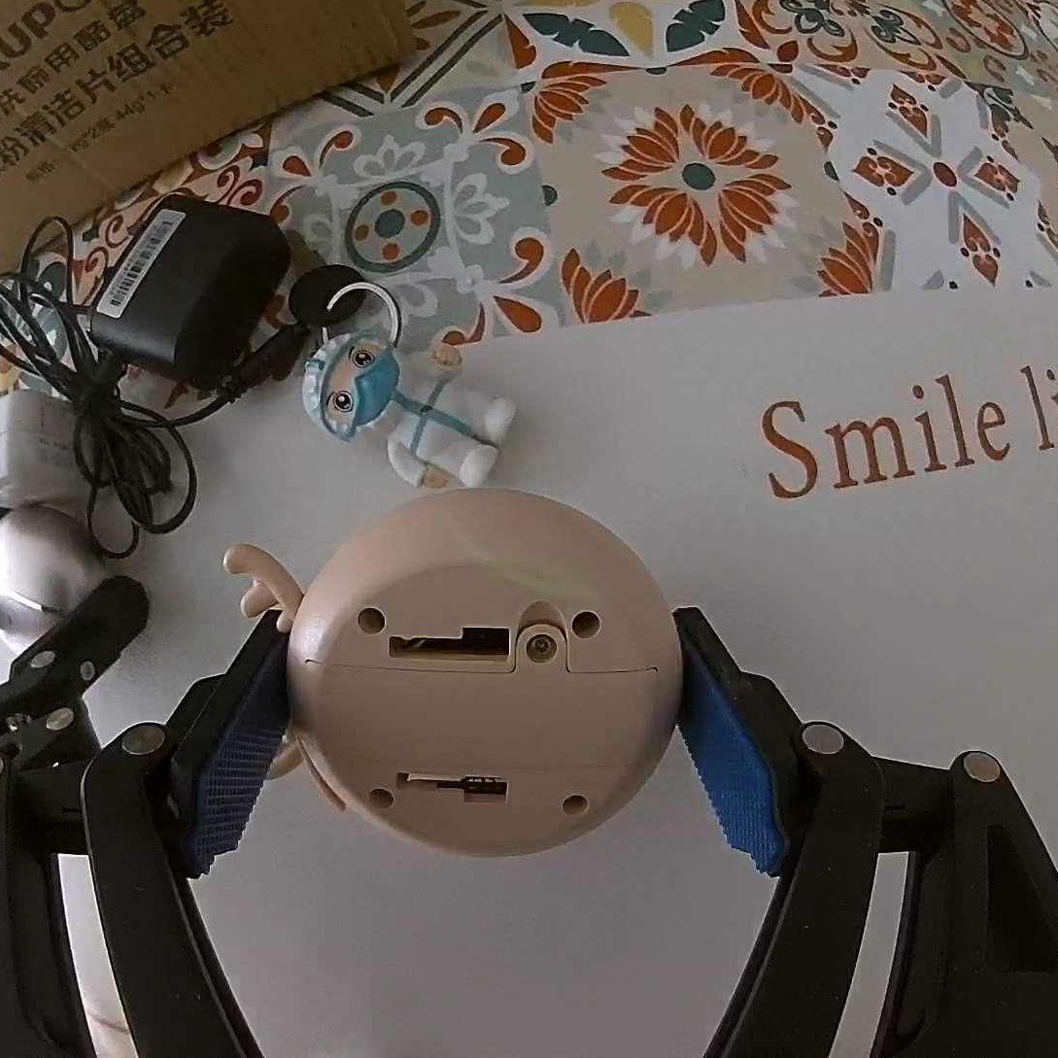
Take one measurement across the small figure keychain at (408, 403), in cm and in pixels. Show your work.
Real size ~ 5.0 cm
Edge pixels: (324, 334), (489, 471)
Size in pixels = sqrt((489 - 324)**2 + (471 - 334)**2) = 214 px
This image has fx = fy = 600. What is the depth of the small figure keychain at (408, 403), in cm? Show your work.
Distance = focal length * real size / size in pixels = 600 * 5.0 / 214 = 14.0 cm
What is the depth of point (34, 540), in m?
0.144
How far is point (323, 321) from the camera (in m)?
0.158
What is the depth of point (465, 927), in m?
0.125
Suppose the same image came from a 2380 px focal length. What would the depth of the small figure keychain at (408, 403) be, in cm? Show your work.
Distance = focal length * real size / size in pixels = 2380 * 5.0 / 214 = 55.6 cm
